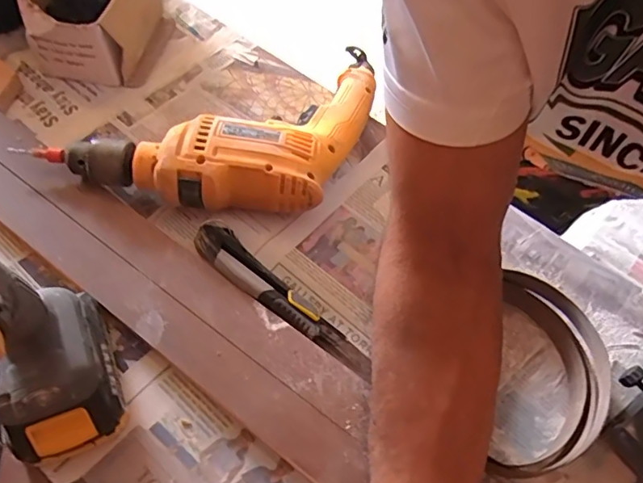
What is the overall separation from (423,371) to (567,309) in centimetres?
17.9

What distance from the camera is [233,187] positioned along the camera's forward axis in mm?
438

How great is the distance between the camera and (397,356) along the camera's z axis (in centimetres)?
30.5

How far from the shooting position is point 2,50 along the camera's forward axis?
56.2cm

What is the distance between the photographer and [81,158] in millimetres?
438

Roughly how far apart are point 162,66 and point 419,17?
0.416m

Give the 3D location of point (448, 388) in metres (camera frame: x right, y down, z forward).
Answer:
(0.072, 0.085, 0.297)

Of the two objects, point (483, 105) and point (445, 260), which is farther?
point (445, 260)

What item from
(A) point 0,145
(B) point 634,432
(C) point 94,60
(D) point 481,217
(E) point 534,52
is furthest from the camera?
(C) point 94,60

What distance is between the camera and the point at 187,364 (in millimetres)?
387

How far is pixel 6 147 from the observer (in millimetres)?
462

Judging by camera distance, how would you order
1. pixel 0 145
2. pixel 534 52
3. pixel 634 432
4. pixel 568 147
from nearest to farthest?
pixel 534 52 → pixel 568 147 → pixel 634 432 → pixel 0 145

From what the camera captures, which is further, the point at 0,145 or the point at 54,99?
the point at 54,99

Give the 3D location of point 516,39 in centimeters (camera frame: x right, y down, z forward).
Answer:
(8.5, -8.8, 23.4)

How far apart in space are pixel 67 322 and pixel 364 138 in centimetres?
32.7

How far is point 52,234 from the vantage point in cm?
42.5

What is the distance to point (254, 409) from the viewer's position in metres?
0.373

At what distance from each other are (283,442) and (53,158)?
321mm

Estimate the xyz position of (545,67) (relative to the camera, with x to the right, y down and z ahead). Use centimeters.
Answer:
(10.3, -8.1, 24.8)

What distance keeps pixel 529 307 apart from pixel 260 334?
23.6 cm

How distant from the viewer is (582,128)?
0.311 m

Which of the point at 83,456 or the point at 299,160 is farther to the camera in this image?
the point at 299,160

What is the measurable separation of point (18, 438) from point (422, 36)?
34.8cm
